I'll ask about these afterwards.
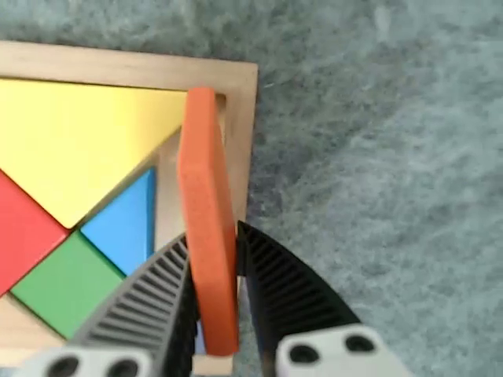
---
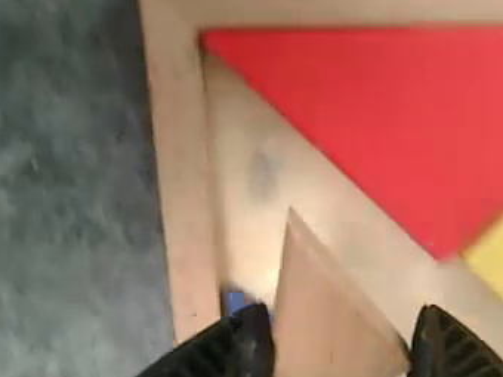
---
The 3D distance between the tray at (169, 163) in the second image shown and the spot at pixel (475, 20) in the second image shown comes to 65 millimeters.
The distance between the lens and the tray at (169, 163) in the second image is 131 millimeters.
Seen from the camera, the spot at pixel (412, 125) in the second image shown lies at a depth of 132 millimeters.
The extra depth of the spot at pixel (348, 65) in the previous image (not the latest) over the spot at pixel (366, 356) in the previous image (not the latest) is 52 millimeters.
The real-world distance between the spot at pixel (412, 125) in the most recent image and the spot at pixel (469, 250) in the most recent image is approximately 31 millimeters.
